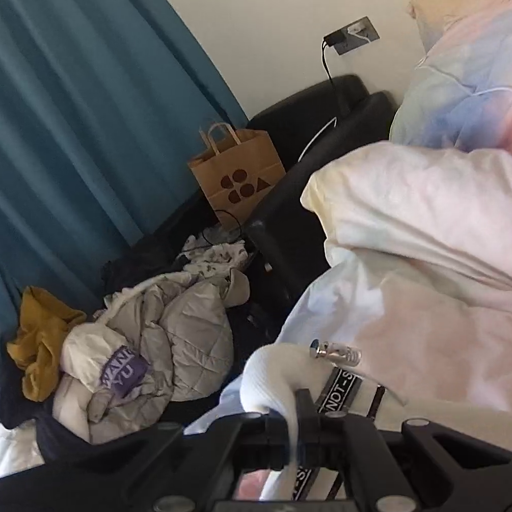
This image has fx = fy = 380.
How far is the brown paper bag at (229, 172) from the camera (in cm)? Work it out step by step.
True span ≈ 29.1 cm
Edges: (201, 189), (274, 147)
Span in the image = √((274 - 201)² + (189 - 147)²) = 84 px
Distance from the camera = focal length × true span / span in the image = 380 × 29.1 / 84 = 131.6 cm
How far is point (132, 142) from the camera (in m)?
1.274
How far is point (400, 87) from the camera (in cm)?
108.5
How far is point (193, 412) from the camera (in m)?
0.828
